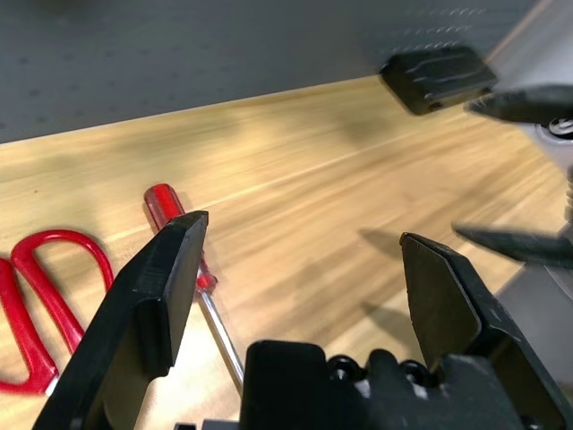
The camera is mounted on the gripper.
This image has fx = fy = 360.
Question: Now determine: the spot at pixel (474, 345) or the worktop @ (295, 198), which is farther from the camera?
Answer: the worktop @ (295, 198)

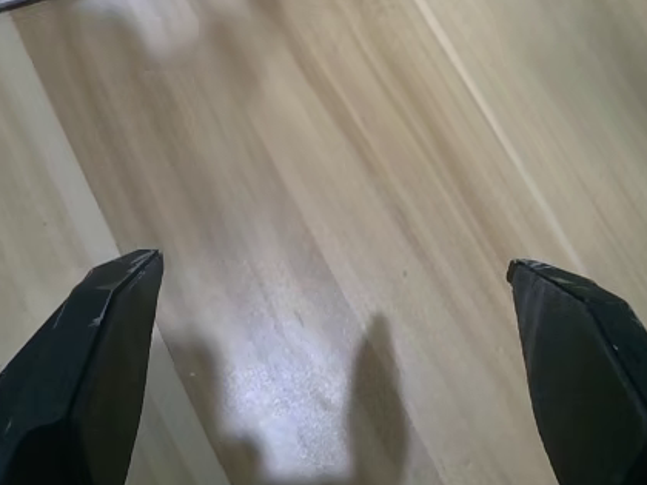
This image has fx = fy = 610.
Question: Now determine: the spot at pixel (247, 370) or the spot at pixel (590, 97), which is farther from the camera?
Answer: the spot at pixel (590, 97)

